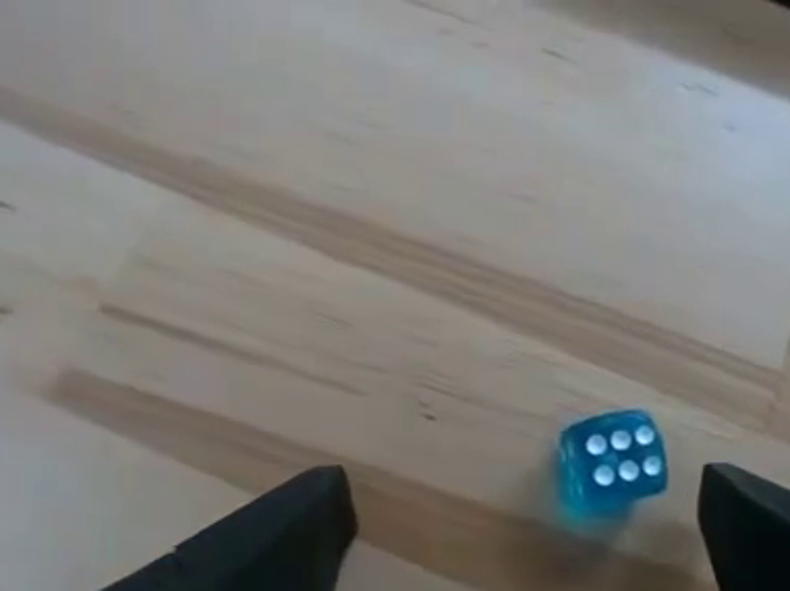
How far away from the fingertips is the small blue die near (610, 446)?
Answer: 0.019 metres
